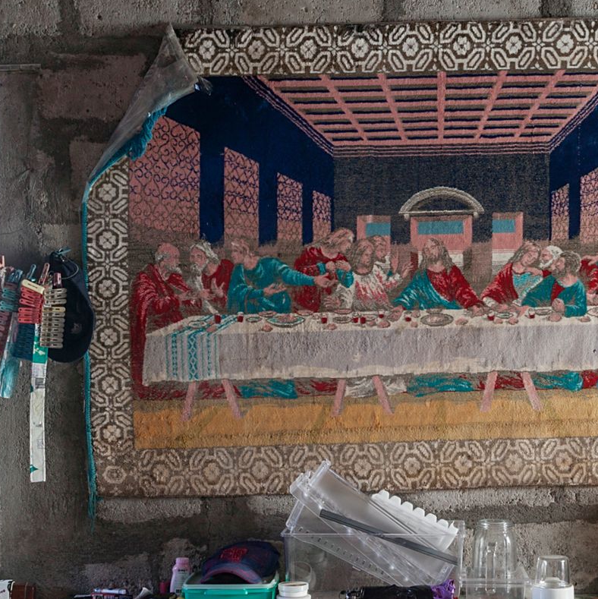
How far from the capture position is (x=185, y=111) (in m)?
2.74

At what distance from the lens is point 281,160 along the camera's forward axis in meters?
2.71

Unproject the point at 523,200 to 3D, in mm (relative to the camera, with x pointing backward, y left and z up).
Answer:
(-2616, -647, 285)

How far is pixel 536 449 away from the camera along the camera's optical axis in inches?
101

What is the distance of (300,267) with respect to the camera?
2692mm

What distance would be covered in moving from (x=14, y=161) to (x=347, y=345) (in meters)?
1.10

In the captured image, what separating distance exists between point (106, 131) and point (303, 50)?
61cm

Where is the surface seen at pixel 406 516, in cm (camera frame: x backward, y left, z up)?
(-237, -28, -57)

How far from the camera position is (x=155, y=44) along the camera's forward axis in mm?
2784

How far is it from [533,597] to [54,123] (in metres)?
1.89

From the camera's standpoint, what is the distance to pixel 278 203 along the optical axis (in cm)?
271

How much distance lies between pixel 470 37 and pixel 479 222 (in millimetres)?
525

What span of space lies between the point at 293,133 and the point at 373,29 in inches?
14.8

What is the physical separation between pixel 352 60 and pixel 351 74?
0.04 m

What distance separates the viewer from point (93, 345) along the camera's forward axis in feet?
9.00

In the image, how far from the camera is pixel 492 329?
8.52 ft

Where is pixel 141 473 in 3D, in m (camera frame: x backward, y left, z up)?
(-2.68, 0.45, -0.50)

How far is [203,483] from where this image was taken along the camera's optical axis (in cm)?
266
